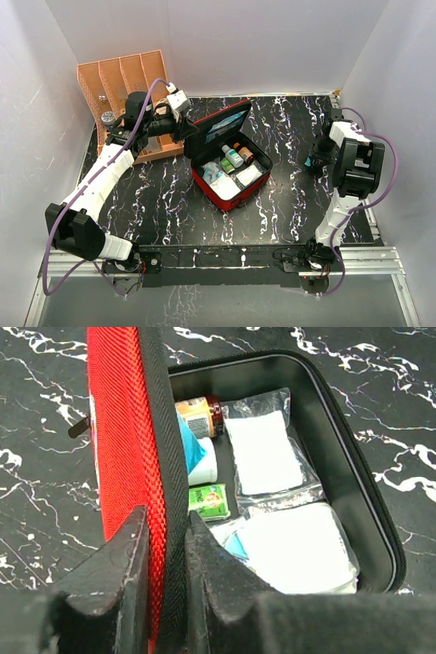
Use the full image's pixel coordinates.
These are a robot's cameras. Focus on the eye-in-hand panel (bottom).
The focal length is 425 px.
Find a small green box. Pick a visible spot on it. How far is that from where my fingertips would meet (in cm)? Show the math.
Where the fingertips would meet: at (168, 520), depth ~ 14.9 cm
Small green box: at (209, 497), depth ~ 41.4 cm
Forward = object depth - fingertip depth = 41.4 - 14.9 = 26.5 cm
Right of the fingertips ~ 3.6 cm
Down from the fingertips ~ 1.2 cm
Distance = sqrt(forward**2 + right**2 + down**2) = sqrt(26.5**2 + 3.6**2 + 1.2**2) = 26.8 cm
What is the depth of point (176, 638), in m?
0.12
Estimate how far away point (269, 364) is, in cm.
42.5
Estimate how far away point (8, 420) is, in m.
0.48
